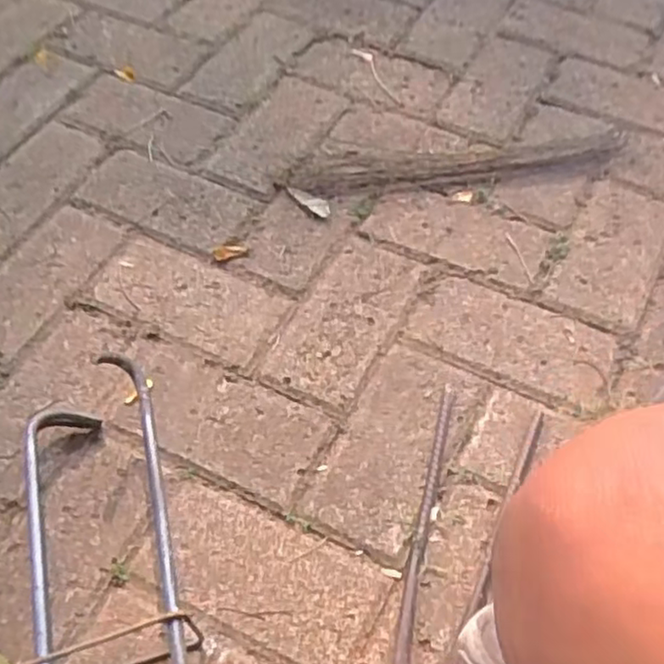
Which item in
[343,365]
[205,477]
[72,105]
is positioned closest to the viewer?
[205,477]

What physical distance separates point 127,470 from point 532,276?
17.56 inches

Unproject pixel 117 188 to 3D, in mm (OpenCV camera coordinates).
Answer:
(-240, -159, 786)

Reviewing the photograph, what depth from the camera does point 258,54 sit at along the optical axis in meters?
0.91

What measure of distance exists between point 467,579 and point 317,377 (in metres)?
0.23

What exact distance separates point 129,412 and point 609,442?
52.4cm

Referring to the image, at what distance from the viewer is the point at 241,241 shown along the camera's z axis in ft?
2.43

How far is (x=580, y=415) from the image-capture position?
2.027 feet

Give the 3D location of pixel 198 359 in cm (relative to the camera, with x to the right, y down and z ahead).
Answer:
(-12.9, 2.9, 66.1)

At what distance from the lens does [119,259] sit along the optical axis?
0.73m

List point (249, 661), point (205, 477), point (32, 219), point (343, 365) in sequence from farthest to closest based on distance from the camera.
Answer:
point (32, 219), point (343, 365), point (205, 477), point (249, 661)

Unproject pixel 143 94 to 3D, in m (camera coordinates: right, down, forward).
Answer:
(-0.231, -0.290, 0.872)

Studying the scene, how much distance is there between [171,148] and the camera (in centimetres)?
81.8

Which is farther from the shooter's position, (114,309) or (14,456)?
(114,309)

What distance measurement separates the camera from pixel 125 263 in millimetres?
724

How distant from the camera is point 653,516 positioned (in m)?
0.16

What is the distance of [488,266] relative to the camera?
0.72 metres

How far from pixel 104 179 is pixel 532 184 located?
0.48 meters

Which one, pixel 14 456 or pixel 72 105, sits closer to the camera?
pixel 14 456

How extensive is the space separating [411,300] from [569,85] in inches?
16.18

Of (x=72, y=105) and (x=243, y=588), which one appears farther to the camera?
(x=72, y=105)

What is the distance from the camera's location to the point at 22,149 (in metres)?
0.81

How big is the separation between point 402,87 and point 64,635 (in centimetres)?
72.4
